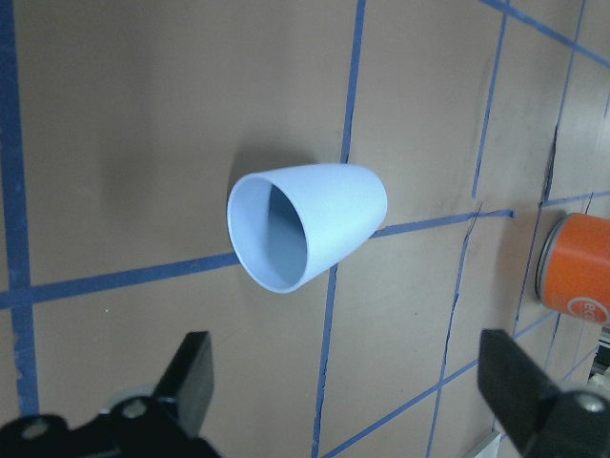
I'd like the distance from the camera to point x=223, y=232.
roughly 0.31 m

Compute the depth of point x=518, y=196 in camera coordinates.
roughly 0.65 m

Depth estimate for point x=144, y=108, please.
roughly 0.26 m

